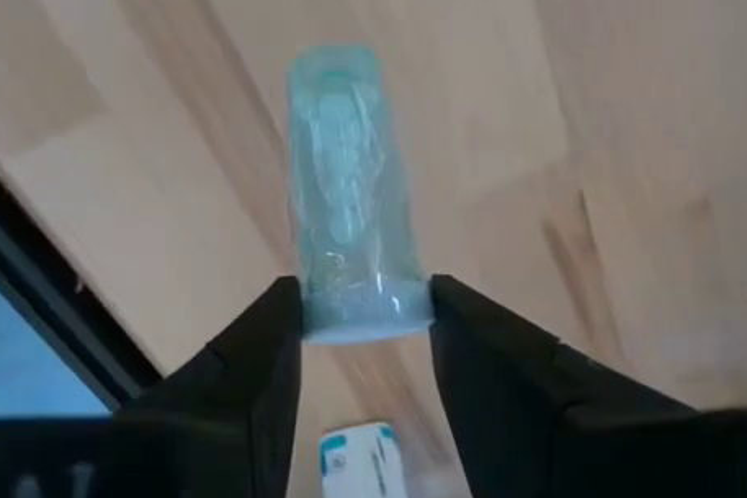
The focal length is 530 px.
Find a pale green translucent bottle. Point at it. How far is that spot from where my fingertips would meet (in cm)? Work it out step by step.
Where the fingertips would meet: at (375, 297), depth ~ 10.9 cm
Pale green translucent bottle: at (363, 284), depth ~ 9.8 cm
Ahead = object depth - fingertip depth = 9.8 - 10.9 = -1.1 cm
Right of the fingertips ~ -0.3 cm
Down from the fingertips ~ -0.4 cm
Straight-line distance = sqrt(ahead**2 + right**2 + down**2) = sqrt((-1.1)**2 + (-0.3)**2 + (-0.4)**2) = 1.2 cm
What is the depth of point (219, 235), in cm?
20.1
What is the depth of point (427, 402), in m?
0.249
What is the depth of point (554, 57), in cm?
17.7
